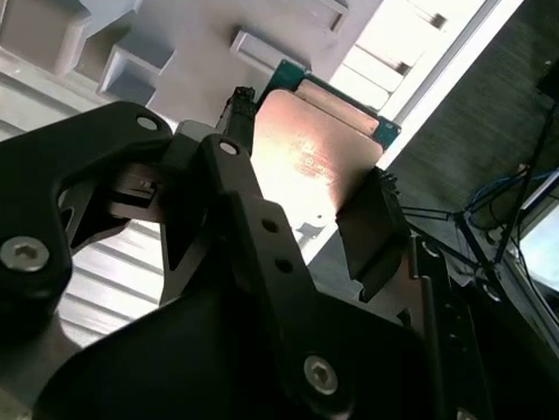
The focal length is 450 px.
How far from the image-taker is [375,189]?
14.4cm

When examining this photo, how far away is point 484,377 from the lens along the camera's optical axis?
8.1 cm

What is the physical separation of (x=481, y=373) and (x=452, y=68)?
0.294 metres

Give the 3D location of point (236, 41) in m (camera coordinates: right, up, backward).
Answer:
(-0.029, 0.114, -0.298)

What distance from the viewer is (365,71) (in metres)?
0.329

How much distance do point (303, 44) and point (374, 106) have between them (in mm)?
75

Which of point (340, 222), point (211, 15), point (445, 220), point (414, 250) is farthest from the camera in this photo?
point (445, 220)

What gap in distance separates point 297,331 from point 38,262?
3.8cm

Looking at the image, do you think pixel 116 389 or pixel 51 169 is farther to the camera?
pixel 51 169

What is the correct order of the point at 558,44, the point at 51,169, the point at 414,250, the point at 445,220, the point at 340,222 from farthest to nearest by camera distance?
the point at 445,220 > the point at 558,44 > the point at 340,222 > the point at 414,250 > the point at 51,169

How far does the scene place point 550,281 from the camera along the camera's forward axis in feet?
4.652

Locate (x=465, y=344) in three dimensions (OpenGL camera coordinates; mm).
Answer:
(35, -25, -86)

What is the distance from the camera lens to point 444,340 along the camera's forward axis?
0.084m

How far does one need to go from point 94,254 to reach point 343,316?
0.396 metres

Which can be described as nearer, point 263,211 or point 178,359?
point 178,359

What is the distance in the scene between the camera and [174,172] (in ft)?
0.334

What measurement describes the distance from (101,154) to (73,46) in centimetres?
11.8

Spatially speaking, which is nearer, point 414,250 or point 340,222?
point 414,250

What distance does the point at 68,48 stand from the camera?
17.9 cm

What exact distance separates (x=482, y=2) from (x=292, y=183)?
24.1 cm

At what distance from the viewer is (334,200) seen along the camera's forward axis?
155 mm

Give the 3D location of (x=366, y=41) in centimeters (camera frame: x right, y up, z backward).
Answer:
(6.2, 12.0, -31.6)

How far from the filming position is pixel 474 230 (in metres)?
1.345
